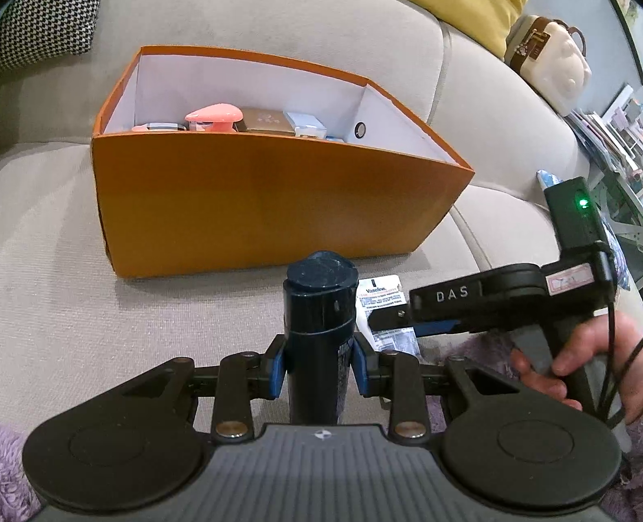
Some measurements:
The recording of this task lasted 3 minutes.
(1) What is the distance between the camera and the beige sofa seat at pixel (x=68, y=290)?
Solution: Around 173 millimeters.
(2) how far is the pale blue box at pixel (x=306, y=123) from the orange box at pixel (x=255, y=199) in real life
Solution: Around 192 millimeters.
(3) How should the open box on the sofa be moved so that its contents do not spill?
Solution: Keep it upright and level
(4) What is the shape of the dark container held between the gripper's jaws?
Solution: Cylindrical
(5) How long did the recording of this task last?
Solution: The recording of this task lasted 3 minutes.
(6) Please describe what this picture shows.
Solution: A black gripper holds a dark cylindrical container in front of an open orange-brown box of small items on a light-coloured sofa, while a hand holds a second black device at the right.
(7) Which lies at the greater depth: the pale blue box at pixel (x=306, y=123) or the orange box at pixel (x=255, y=199)?
Solution: The pale blue box.
